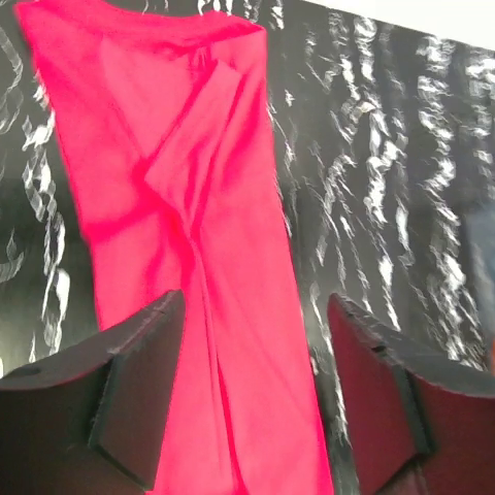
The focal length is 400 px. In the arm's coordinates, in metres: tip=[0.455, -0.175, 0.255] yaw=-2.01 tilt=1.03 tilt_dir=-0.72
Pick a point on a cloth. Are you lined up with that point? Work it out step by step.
Cloth: pixel (158, 97)
Where the gripper would land if lowered straight down: (144, 296)
Error right in the image ≈ 0.004 m
Error up in the image ≈ 0.198 m
Image right, in the arm's axes = (cos(yaw), sin(yaw)) = (cos(-2.01), sin(-2.01)) = (-0.425, -0.905)
Image up, in the arm's axes = (-sin(yaw), cos(yaw)) = (0.905, -0.425)
Move = error right × image right + error up × image up = 0.004 × (-0.425, -0.905) + 0.198 × (0.905, -0.425) = (0.177, -0.088) m
Goal = tip + move = (0.455, -0.175) + (0.177, -0.088) = (0.632, -0.263) m
Distance to move = √(0.177² + (-0.088)²) = 0.198 m
Lined up (within 0.02 m)? 0.198 ≥ 0.02, so no
